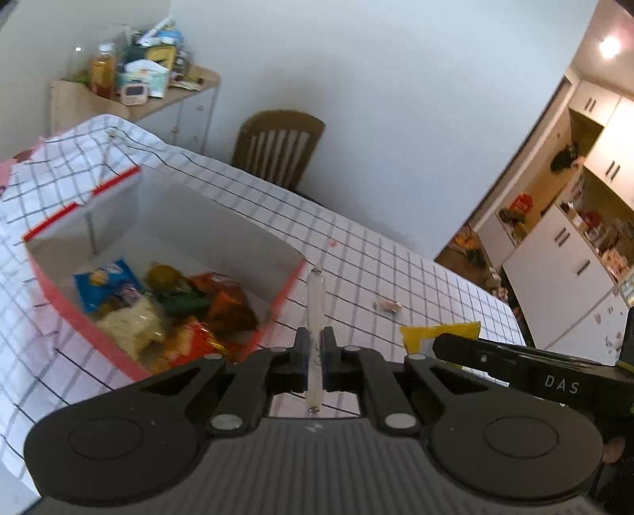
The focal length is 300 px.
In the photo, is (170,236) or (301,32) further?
(301,32)

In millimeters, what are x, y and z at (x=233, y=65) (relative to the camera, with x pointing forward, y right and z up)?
(971, -328, 804)

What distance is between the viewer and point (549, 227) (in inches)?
73.82

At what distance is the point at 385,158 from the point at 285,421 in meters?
1.259

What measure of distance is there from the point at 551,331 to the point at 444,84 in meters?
1.814

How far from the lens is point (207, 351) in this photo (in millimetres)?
279

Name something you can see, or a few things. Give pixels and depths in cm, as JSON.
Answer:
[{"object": "kitchen doorway", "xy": [523, 173], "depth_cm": 236.6}]

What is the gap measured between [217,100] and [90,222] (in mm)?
1008

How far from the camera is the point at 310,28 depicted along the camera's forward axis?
854 mm

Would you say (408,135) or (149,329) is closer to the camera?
(149,329)

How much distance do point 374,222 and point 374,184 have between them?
0.667 ft

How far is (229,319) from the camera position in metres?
0.330

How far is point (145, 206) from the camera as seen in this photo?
0.394m

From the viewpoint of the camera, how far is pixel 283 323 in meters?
0.410

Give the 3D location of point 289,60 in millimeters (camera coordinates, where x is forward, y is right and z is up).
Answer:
(951, -97, 789)

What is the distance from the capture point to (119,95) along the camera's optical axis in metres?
0.601

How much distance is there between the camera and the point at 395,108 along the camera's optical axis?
103.2 centimetres

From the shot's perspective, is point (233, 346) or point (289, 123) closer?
point (233, 346)
